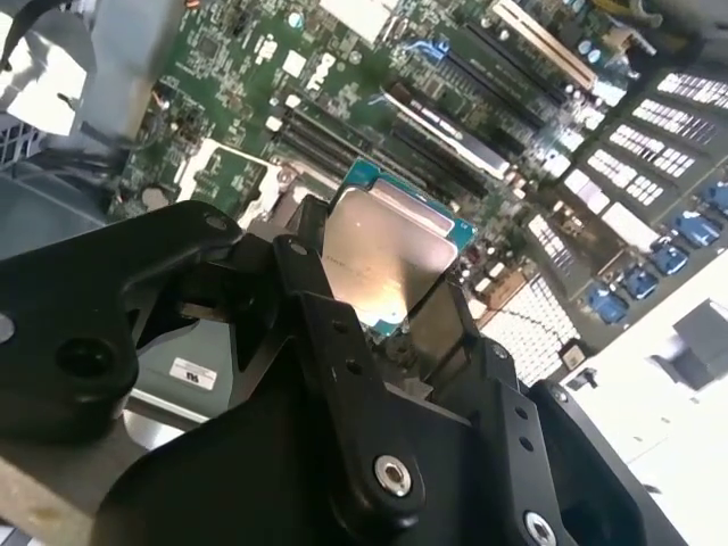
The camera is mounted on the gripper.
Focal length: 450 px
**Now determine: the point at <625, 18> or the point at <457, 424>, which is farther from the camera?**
The point at <625, 18>

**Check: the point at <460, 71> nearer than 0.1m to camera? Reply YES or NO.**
NO

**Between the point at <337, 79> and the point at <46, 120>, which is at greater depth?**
The point at <337, 79>

